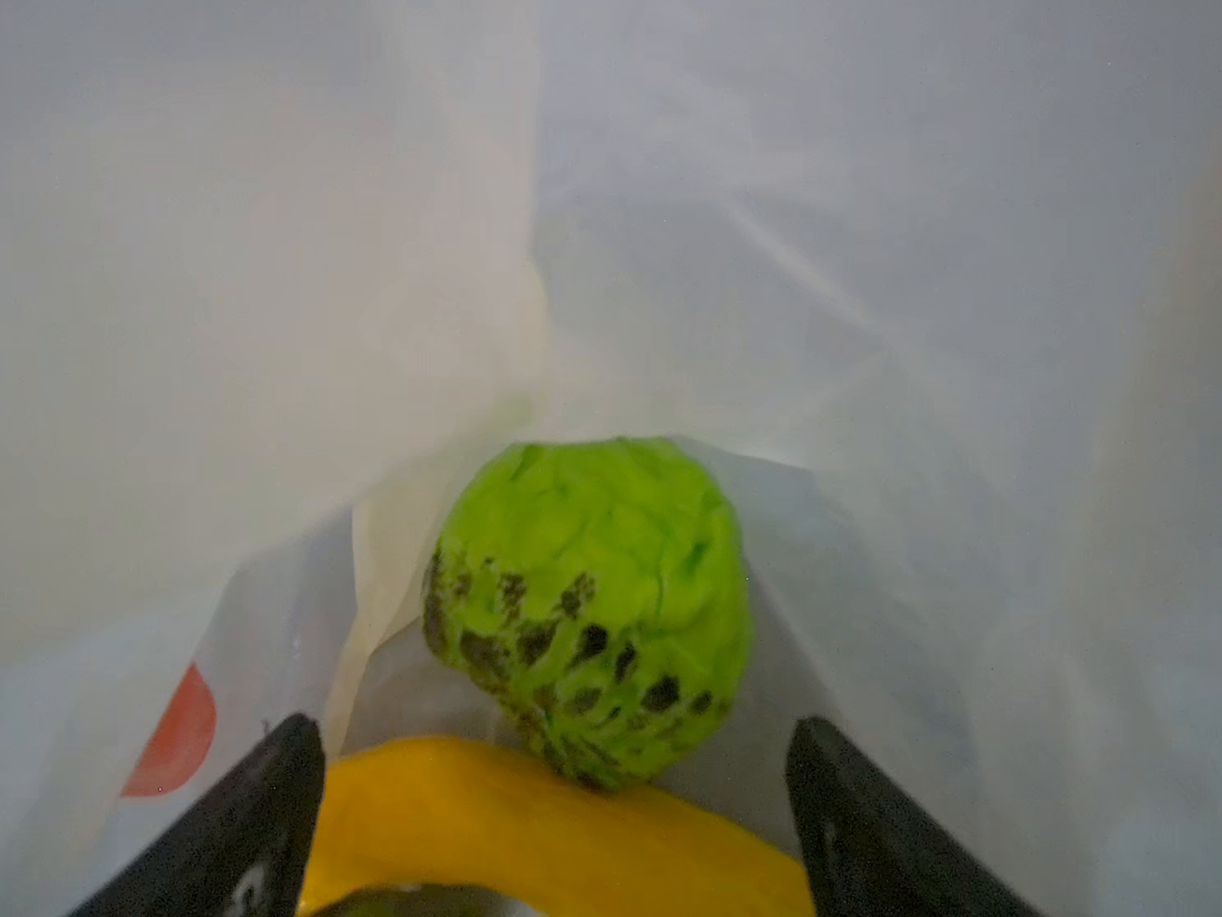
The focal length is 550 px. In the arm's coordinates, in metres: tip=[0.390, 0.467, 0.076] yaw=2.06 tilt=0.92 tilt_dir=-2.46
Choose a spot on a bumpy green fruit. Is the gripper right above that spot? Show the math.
Bumpy green fruit: at (598, 597)
Spot straight below the gripper: (576, 731)
Gap right in the picture: about 0.007 m
Gap up in the picture: about 0.024 m
Picture right, in the arm's axes = (cos(yaw), sin(yaw)) = (cos(2.06), sin(2.06)) = (-0.470, 0.883)
Picture up, in the arm's axes = (-sin(yaw), cos(yaw)) = (-0.883, -0.470)
Move = gap right * picture right + gap up * picture up = 0.007 * (-0.470, 0.883) + 0.024 * (-0.883, -0.470) = (-0.024, -0.005) m
New position = tip + move = (0.390, 0.467) + (-0.024, -0.005) = (0.366, 0.462) m
Distance to move = sqrt((-0.024)^2 + (-0.005)^2) = 0.025 m
Lined up (within 0.02 m)? 0.025 >= 0.02, so no
